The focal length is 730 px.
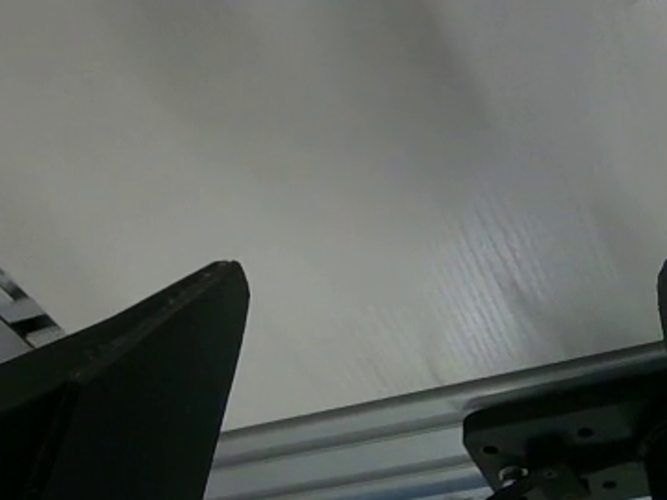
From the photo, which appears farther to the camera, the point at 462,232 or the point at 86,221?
the point at 86,221

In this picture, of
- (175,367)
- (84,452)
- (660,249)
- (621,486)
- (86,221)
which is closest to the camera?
(84,452)

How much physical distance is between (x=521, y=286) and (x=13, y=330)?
0.223 metres

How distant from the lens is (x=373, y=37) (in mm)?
195

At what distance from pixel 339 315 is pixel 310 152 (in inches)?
2.90

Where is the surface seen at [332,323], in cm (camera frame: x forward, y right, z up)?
(27.7, 0.1, -2.7)

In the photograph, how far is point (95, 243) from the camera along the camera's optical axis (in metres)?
0.266

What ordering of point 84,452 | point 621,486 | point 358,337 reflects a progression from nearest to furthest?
point 84,452 < point 358,337 < point 621,486

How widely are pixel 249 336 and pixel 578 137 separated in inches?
5.85

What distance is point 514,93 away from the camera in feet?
0.653

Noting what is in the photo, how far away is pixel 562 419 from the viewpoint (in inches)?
11.28

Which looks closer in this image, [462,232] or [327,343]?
[462,232]

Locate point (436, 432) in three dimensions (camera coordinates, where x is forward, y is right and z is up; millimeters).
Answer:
(314, 45, -78)

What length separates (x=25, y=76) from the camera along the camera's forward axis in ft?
0.731

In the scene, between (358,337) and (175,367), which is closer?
(175,367)

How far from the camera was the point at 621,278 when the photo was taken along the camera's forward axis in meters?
0.241

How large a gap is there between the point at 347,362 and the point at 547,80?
143 millimetres

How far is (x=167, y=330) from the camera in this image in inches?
4.61

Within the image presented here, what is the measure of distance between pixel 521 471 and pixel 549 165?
15.9 centimetres

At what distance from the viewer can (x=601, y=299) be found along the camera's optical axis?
0.249m

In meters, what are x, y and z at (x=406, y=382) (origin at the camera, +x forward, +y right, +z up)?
(0.296, 0.030, -0.053)

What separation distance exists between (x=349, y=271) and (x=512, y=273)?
57 mm

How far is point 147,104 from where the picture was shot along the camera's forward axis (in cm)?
22.3
